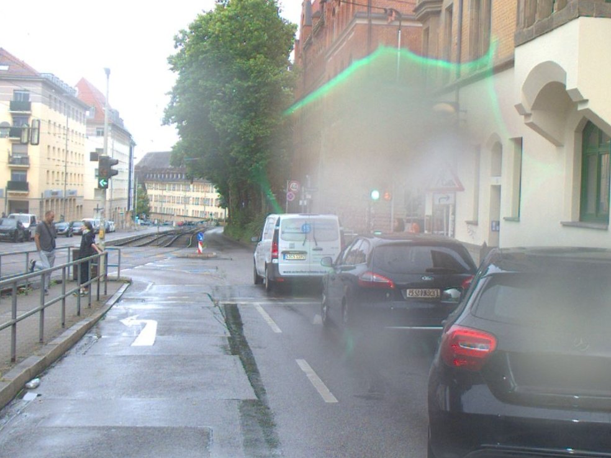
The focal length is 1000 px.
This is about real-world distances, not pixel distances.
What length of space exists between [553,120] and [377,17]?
34945mm

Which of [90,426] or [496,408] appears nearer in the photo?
[496,408]

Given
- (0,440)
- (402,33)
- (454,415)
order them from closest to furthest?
1. (454,415)
2. (0,440)
3. (402,33)

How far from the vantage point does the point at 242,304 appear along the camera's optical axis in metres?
20.3

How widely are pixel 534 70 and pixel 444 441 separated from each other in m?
13.9

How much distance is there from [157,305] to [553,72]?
882 centimetres

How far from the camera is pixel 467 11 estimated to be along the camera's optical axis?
27.3m

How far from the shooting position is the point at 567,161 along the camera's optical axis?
1935 centimetres

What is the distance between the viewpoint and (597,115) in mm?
16536

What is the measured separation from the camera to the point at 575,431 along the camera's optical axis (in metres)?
5.46

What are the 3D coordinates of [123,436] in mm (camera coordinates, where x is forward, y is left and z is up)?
(7397, 1343, -1461)

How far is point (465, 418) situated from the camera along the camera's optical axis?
5.65m

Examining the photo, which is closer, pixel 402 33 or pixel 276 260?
pixel 276 260

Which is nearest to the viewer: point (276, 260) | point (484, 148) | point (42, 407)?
point (42, 407)

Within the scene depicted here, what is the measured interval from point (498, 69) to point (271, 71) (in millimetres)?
55159

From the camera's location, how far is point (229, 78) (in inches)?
3084

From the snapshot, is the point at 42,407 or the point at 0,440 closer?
the point at 0,440

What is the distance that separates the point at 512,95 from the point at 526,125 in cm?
127

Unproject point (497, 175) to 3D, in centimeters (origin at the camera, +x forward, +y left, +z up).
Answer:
(2487, -475, 127)

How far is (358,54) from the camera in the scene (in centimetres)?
5314

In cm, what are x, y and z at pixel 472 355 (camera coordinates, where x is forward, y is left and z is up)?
(571, -95, -68)

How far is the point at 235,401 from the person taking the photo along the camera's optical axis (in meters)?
9.18

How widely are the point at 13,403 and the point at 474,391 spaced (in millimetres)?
4598
